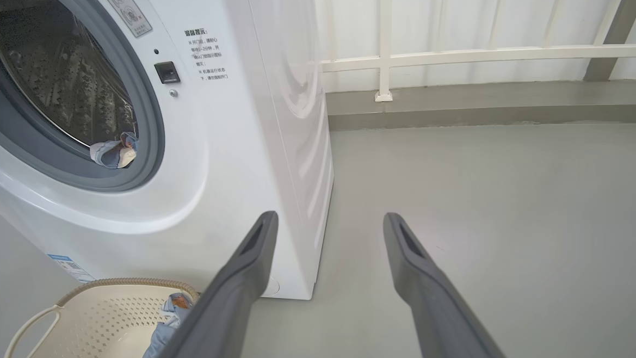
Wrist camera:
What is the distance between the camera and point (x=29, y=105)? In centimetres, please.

37.8

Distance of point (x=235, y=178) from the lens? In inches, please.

13.1

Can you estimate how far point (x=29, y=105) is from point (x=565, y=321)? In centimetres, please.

92.7

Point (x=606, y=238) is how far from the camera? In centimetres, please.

52.4

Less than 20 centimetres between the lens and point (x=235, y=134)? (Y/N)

N

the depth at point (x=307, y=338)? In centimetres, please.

47.6

